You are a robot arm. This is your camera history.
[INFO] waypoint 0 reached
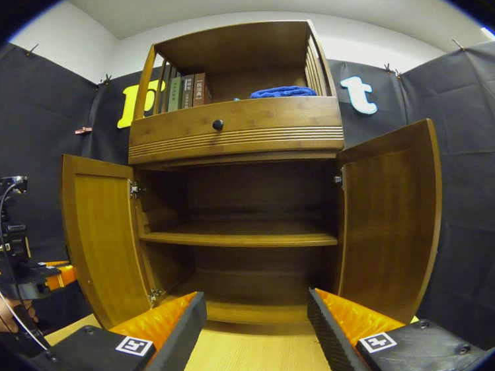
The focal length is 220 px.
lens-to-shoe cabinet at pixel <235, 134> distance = 47.8 centimeters.
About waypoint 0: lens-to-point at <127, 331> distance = 7.2 centimeters.
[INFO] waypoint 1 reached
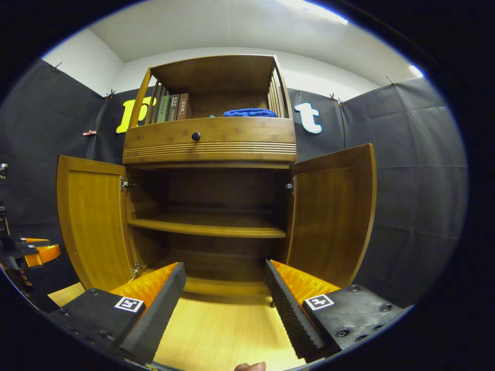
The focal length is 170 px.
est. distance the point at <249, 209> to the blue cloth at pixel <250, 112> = 54.6 centimeters.
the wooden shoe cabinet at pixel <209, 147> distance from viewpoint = 44.7 centimeters.
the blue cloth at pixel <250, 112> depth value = 54.3 centimeters.
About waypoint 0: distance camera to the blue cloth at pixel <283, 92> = 54.6 centimeters.
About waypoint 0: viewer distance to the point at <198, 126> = 49.3 centimeters.
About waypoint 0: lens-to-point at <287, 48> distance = 67.8 centimeters.
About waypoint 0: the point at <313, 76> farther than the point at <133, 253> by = 19.0 centimeters.
